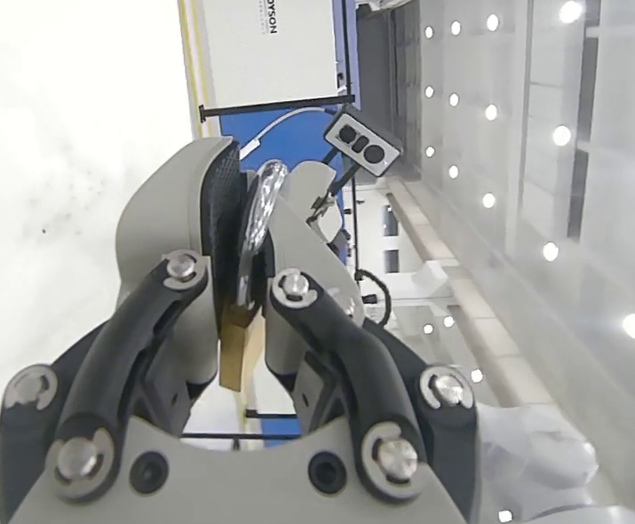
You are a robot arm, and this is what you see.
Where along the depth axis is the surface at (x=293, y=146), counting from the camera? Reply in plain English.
Close to 3.12 meters.
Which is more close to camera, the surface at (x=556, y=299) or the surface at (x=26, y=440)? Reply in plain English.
I'd say the surface at (x=26, y=440).
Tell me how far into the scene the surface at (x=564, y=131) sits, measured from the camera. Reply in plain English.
I'd estimate 5.18 meters.
